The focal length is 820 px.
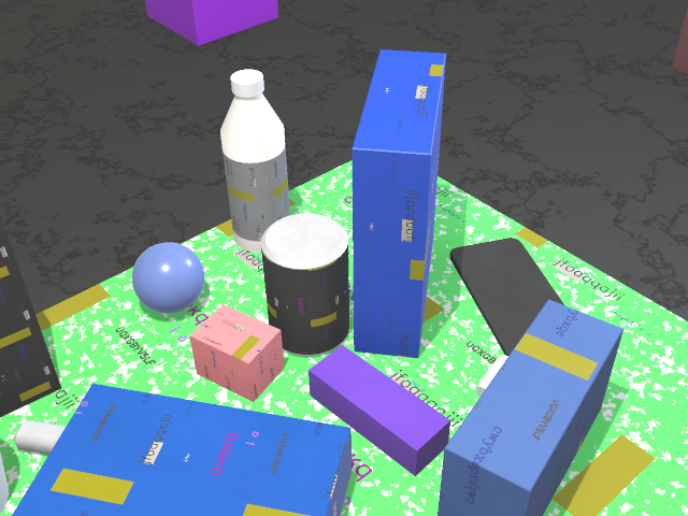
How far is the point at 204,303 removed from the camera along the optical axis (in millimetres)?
790

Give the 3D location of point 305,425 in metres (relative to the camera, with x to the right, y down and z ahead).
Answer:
(-0.028, 0.123, 0.602)

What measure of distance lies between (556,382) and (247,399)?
0.861 ft

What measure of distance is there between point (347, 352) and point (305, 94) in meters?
1.82

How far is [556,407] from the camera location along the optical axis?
563 mm

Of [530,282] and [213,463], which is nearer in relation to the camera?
[213,463]

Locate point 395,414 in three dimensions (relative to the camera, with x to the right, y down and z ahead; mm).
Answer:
(40, 123, 641)

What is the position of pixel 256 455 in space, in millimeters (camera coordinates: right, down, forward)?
(-62, 140, 582)

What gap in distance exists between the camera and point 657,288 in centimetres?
174.2

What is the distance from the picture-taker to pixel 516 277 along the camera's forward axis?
800 millimetres

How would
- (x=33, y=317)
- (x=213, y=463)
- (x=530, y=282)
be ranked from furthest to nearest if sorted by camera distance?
1. (x=530, y=282)
2. (x=33, y=317)
3. (x=213, y=463)

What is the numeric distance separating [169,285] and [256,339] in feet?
0.36

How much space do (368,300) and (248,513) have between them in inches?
8.54

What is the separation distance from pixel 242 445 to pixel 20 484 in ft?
0.61

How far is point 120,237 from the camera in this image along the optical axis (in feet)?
6.26

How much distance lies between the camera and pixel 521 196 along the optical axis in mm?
2008

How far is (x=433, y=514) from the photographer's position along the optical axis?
1.999 feet

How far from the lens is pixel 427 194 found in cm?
61.5

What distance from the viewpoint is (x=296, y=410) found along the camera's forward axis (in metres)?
0.69

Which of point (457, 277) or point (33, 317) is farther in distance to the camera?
point (457, 277)

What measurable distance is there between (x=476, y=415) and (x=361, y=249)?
0.17 metres

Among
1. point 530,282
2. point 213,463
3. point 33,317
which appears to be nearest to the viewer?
point 213,463

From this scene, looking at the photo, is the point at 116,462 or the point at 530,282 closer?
the point at 116,462
